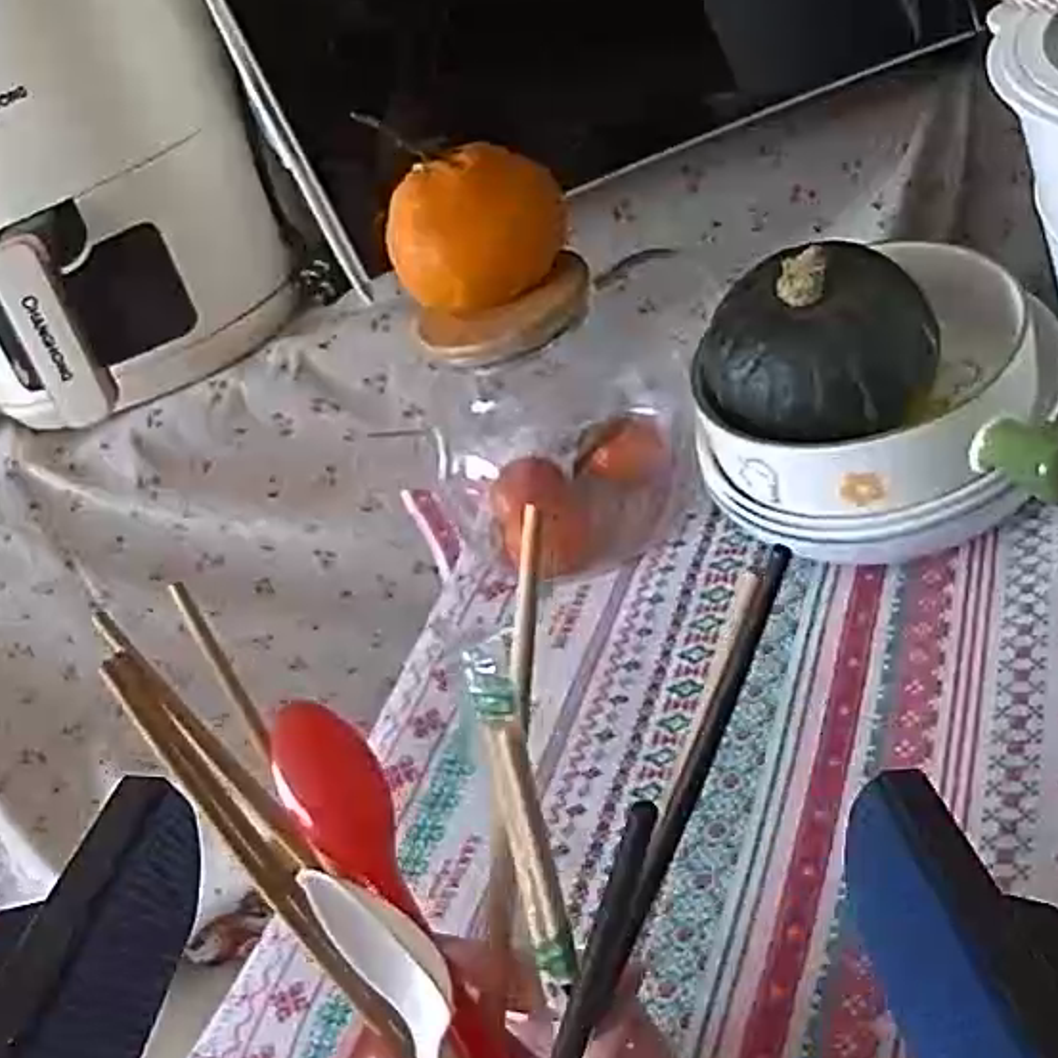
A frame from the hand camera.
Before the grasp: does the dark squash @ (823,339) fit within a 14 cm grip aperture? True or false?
True

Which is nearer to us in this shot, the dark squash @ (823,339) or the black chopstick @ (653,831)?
The black chopstick

